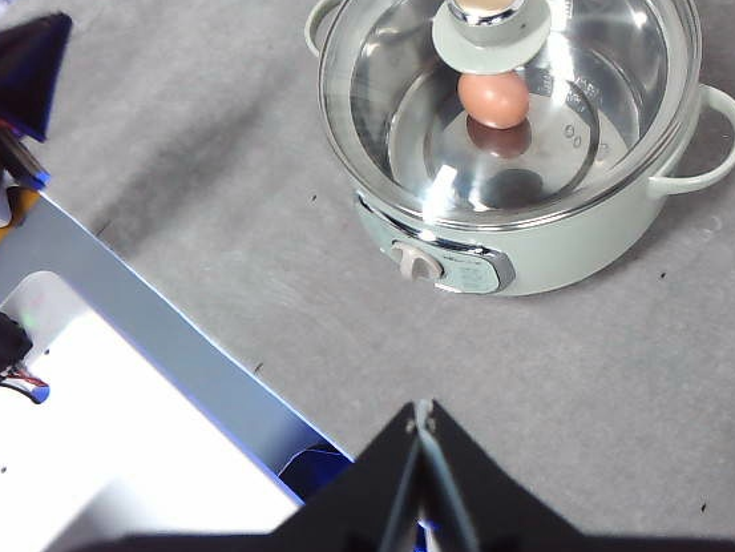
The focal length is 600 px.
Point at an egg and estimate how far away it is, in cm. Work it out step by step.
Pixel: (495, 100)
Endpoints: (462, 102), (528, 100)
Span in the image = √((528 - 462)² + (102 - 100)²) = 66 px
True span ≈ 4.8 cm
Depth = focal length × true span / span in the image = 600 × 4.8 / 66 = 43.6 cm
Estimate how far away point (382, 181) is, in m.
0.38
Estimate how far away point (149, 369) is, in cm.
50.6
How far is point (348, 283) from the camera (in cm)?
50.6
